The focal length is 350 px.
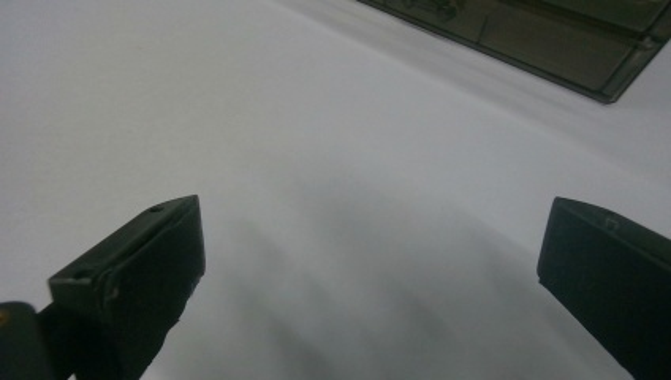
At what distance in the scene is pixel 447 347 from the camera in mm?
119

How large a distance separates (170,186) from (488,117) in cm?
16.4

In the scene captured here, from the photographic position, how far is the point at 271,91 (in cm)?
19.5

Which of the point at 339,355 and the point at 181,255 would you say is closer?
the point at 181,255

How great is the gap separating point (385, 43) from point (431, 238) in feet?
0.456

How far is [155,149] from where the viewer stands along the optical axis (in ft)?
0.562

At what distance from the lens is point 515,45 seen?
0.199 meters

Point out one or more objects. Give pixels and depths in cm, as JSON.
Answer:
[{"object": "box", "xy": [546, 30], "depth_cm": 18.4}]

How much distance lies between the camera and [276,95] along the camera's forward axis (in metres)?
0.193

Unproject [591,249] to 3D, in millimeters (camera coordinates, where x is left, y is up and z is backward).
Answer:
(-56, -13, -74)

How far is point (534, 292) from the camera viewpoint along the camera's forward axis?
0.130m

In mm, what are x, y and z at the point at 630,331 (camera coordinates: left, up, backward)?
(-58, -28, -67)

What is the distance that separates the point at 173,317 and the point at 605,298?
0.298 feet

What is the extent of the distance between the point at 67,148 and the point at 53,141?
10 mm

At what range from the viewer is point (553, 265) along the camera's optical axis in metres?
0.084

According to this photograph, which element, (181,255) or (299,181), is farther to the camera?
(299,181)

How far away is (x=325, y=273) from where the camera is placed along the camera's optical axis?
0.135 meters

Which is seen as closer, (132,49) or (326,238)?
(326,238)
